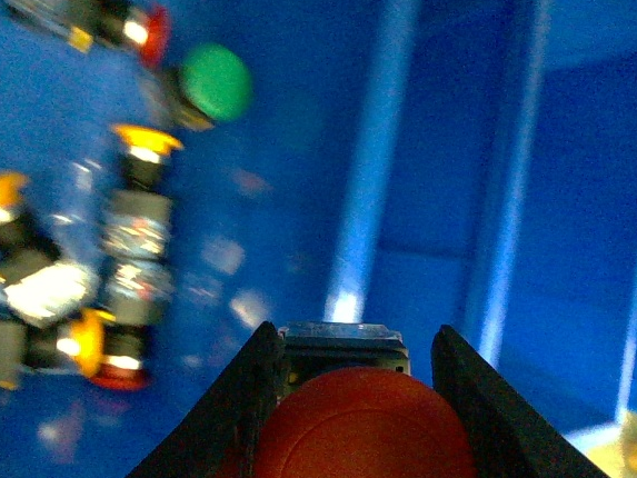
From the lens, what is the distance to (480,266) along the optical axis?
0.28 metres

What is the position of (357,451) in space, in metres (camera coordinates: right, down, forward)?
(0.006, 0.034, 0.070)

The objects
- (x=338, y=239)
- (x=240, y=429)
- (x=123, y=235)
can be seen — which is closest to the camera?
(x=240, y=429)

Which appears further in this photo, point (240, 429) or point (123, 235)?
point (123, 235)

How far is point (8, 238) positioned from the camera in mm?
220

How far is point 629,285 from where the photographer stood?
1.614 ft

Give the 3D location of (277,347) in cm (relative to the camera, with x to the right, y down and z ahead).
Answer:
(-0.8, 2.2, 8.9)

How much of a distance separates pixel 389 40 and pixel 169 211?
0.17 metres

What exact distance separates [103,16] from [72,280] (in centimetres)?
14.7

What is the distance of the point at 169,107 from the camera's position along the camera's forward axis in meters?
0.26

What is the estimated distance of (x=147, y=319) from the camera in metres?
0.26

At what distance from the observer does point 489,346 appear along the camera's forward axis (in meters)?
0.27

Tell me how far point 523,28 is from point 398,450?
28.8 cm

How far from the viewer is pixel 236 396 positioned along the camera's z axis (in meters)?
0.07

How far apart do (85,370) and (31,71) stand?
6.63 inches

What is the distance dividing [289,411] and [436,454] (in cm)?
2.5

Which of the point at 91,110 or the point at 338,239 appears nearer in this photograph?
the point at 338,239

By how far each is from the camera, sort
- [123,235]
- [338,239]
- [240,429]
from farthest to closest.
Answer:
[123,235], [338,239], [240,429]

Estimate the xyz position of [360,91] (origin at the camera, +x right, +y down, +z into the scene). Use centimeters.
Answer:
(1.8, -6.3, 19.0)

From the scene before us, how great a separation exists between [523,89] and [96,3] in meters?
0.25

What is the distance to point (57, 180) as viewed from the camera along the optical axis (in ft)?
0.81

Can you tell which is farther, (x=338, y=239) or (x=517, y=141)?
(x=517, y=141)

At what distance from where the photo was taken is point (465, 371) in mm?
80
